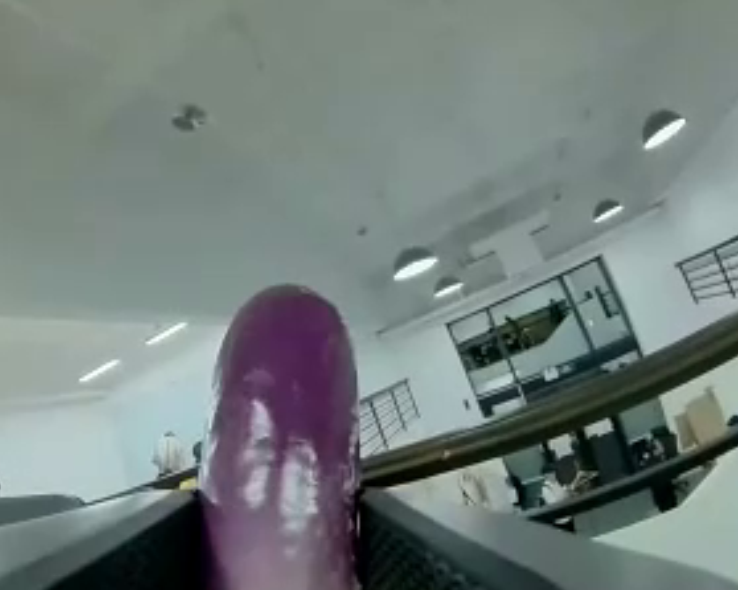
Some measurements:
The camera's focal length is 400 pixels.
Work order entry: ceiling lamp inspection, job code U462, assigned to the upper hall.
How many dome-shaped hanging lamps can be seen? There are four dome-shaped hanging lamps.
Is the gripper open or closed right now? The gripper's jaws are partly open, with a shiny purple object between them.
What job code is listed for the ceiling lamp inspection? The job code listed is U462.
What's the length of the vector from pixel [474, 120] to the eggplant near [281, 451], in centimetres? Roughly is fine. 454 cm
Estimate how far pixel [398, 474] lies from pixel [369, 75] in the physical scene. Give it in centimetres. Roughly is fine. 309 cm
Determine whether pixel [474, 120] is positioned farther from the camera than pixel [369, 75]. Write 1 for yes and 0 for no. 1
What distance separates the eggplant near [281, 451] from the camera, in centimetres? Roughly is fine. 8 cm
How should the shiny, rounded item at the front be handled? Hold it gently but steadily, since its smooth surface could slip and too much squeezing might damage it.
